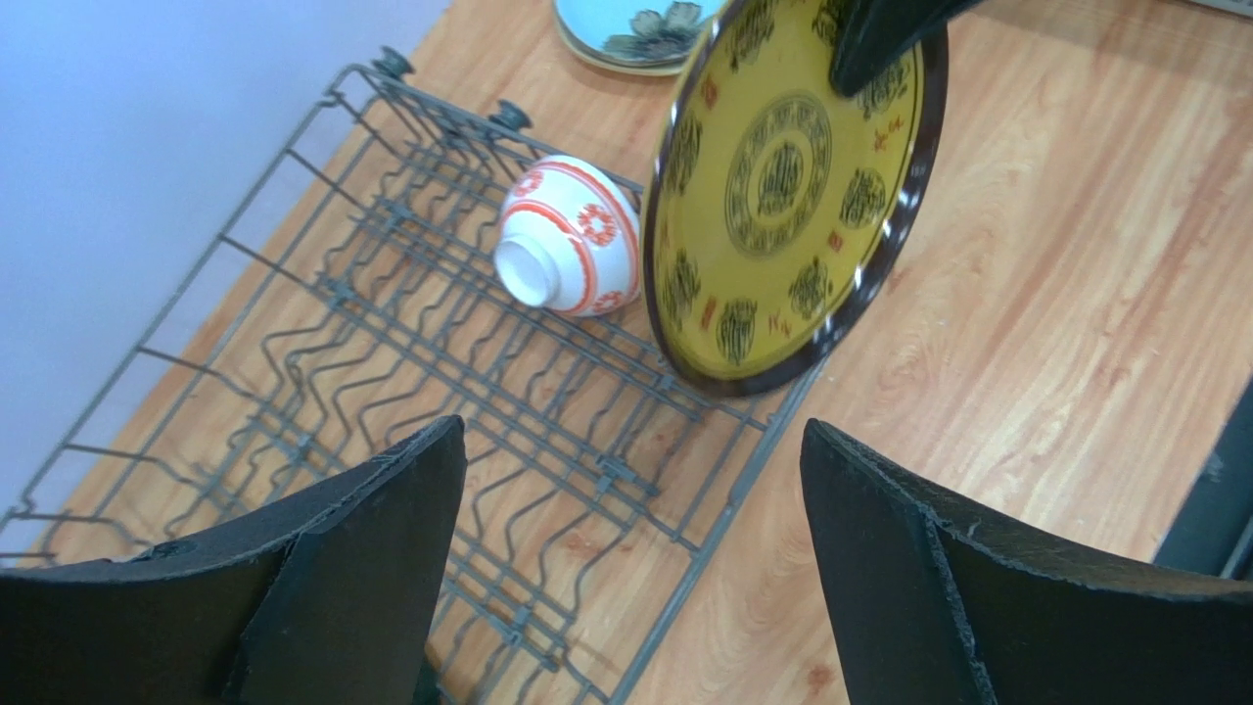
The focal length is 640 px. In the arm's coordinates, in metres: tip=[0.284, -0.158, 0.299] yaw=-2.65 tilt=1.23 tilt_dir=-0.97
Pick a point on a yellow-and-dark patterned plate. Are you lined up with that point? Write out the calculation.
Yellow-and-dark patterned plate: pixel (794, 164)
Spot straight below the gripper: (755, 531)
Offset right in the image ≈ 0.042 m
Offset up in the image ≈ 0.099 m
Image right, in the arm's axes = (cos(yaw), sin(yaw)) = (cos(-2.65), sin(-2.65)) = (-0.882, -0.472)
Image up, in the arm's axes = (-sin(yaw), cos(yaw)) = (0.472, -0.882)
Move = offset right * image right + offset up * image up = 0.042 * (-0.882, -0.472) + 0.099 * (0.472, -0.882) = (0.010, -0.107) m
New position = tip + move = (0.284, -0.158) + (0.010, -0.107) = (0.294, -0.265) m
Length of the move = sqrt(0.010^2 + (-0.107)^2) = 0.107 m
Lined up (within 0.02 m)? 0.107 >= 0.02, so no
